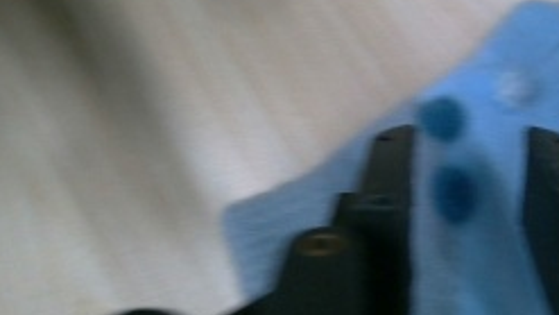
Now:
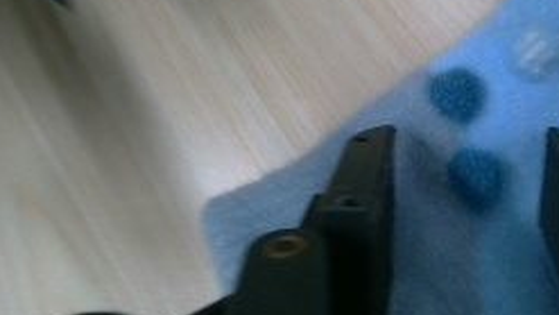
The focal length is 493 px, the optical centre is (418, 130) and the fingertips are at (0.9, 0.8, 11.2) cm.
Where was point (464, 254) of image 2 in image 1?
[443, 260]
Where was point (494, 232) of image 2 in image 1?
[469, 243]
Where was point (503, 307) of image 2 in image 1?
[472, 306]
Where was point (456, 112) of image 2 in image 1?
[443, 134]
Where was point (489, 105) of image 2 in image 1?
[472, 130]
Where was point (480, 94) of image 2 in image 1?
[464, 120]
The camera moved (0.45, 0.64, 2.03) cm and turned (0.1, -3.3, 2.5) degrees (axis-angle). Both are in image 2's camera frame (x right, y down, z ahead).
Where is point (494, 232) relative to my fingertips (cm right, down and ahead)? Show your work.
Match in image 1: (469, 243)
Lens distortion: small
Without the rotation = (469, 243) rotated by (-0.1, 3.3, -2.5) degrees = (503, 242)
Parallax in y = 242 - 232 = 10 px
Pixels from centre = 242 - 130 = 112 px
Depth = (focal length * move down - pixels from centre * move ahead) / parallax = (493 * 0.64 - 112 * 2.03) / 10 = (315.52 - 227.36) / 10 = 88.16 / 10 = 8.8 cm
Right of the camera = (x - centre x) * depth / focal length = (494 - 418) * 8.8 / 493 = 1.4 cm
Down from the camera = (y - centre y) * depth / focal length = (232 - 130) * 8.8 / 493 = 1.8 cm
Offset = (right, down, depth) - fingertips = (1.4, 1.8, 8.8) - (0.9, 0.8, 11.2) = (0.5, 1.0, -2.4) cm
Between the fingers? maybe
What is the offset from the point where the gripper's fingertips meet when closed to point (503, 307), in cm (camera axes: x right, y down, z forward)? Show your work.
Match in image 1: (472, 306)
Lens distortion: small
Without the rotation = (472, 306) rotated by (-0.1, 3.3, -2.5) degrees = (509, 305)
Parallax in x = 509 - 503 = 6 px, too small to triangulate
Depth ≈ 9.0 cm
Right of the camera = (x - centre x) * depth / focal length = (503 - 418) * 9.0 / 493 = 1.6 cm
Down from the camera = (y - centre y) * depth / focal length = (307 - 130) * 9.0 / 493 = 3.2 cm
Offset = (right, down, depth) - fingertips = (1.6, 3.2, 9.0) - (0.9, 0.8, 11.2) = (0.7, 2.4, -2.2) cm
Between the fingers? maybe
